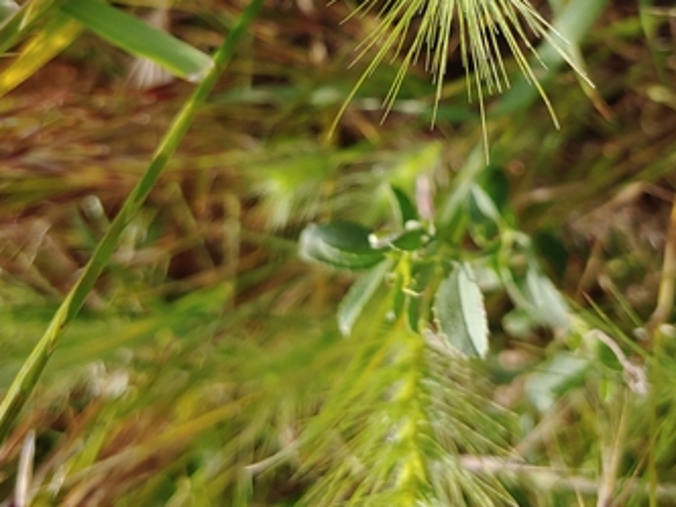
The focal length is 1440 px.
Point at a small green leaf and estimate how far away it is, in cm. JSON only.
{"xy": [463, 312], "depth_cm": 20.7}
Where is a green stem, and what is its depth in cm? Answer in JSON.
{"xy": [110, 243], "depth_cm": 18.9}
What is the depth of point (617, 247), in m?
0.26
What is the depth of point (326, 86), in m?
0.25
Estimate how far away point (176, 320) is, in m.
0.24
